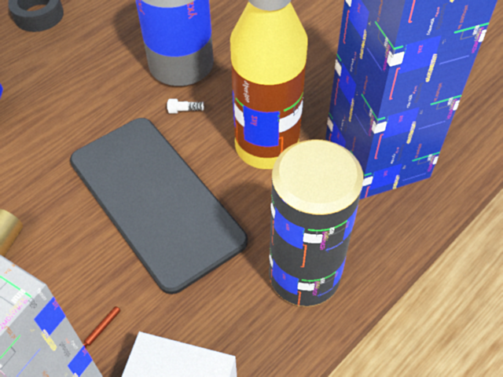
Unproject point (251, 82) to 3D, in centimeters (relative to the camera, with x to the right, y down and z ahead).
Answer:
(0.0, -7.6, 45.8)

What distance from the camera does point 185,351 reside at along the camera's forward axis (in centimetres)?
39.9

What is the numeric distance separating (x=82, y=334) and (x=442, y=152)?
0.326m

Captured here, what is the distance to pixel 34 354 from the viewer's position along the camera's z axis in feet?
0.932

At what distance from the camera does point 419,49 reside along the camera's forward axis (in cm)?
39.4

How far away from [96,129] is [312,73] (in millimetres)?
205

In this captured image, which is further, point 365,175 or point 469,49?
point 365,175

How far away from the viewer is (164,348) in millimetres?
400

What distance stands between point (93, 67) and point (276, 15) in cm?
24.8

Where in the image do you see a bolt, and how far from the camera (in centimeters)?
(183, 106), 56.8 centimeters

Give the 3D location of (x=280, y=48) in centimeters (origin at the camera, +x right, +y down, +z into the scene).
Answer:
(1.9, -9.5, 43.6)

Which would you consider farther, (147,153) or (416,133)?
(147,153)

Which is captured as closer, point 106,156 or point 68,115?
point 106,156

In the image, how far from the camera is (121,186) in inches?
20.50

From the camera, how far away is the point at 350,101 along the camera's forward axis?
0.475 m

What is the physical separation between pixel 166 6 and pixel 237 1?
0.542 ft

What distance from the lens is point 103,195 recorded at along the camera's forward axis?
1.691 ft

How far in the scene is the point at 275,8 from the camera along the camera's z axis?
0.416 meters
